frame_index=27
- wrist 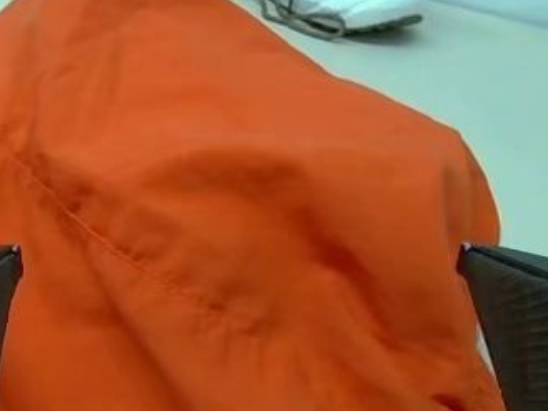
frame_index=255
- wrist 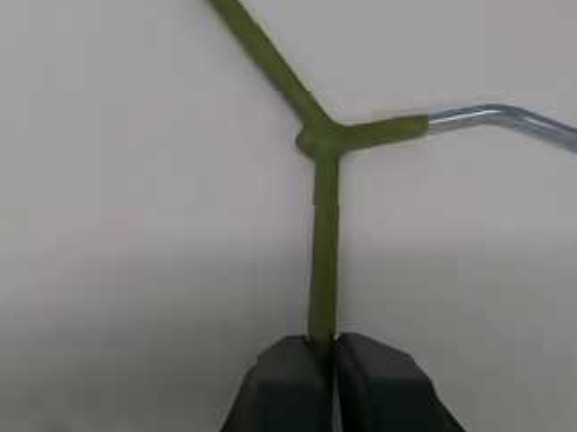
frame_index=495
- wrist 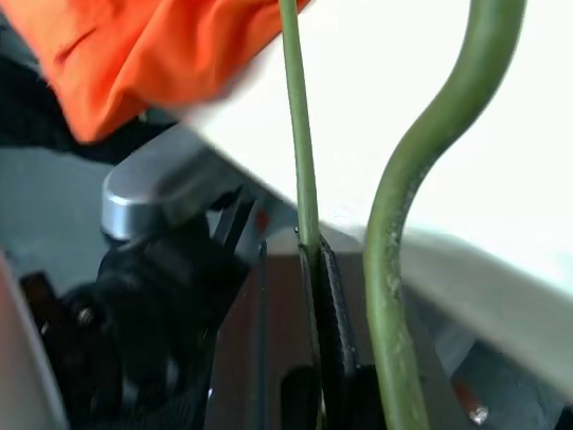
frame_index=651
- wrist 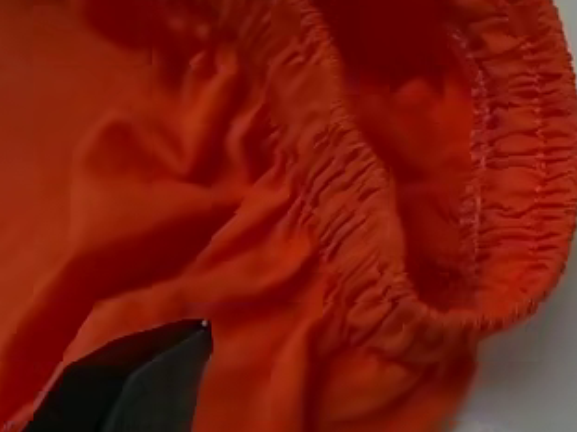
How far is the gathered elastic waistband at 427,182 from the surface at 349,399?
4 centimetres
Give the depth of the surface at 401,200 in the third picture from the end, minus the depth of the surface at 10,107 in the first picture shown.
-10 centimetres
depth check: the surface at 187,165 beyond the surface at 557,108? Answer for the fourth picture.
Yes
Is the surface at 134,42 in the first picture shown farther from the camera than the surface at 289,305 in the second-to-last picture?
Yes
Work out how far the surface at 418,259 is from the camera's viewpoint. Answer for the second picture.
11 centimetres
